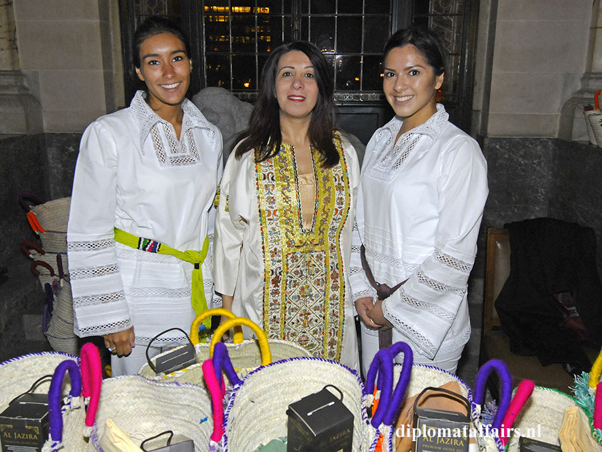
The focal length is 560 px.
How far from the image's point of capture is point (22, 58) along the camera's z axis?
165 inches

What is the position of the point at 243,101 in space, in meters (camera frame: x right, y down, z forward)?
(-0.45, -0.97, 4.41)

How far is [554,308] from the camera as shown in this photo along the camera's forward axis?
98.2 inches

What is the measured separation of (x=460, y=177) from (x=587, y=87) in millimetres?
2836

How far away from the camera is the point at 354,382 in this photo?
122cm

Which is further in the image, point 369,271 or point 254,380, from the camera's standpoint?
point 369,271

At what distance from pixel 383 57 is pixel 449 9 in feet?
9.84

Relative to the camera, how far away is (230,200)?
203 centimetres

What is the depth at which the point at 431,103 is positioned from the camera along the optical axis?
6.27 feet

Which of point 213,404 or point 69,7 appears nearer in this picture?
point 213,404

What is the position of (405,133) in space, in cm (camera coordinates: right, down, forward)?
(36, -32, 193)

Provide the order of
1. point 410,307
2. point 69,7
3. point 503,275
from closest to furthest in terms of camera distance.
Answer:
1. point 410,307
2. point 503,275
3. point 69,7

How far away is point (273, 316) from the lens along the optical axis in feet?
6.76

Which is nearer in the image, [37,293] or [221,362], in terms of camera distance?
[221,362]

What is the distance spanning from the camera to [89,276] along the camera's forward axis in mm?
1824

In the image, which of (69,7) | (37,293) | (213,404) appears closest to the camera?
(213,404)

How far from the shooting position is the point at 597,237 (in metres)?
3.01

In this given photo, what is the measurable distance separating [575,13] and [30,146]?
396 cm

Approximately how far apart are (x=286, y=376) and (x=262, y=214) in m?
0.86

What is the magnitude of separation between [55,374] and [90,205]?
34.2 inches

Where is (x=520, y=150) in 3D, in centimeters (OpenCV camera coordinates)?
(159, -55, 412)

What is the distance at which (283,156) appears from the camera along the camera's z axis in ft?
6.79

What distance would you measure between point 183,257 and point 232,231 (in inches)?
8.4
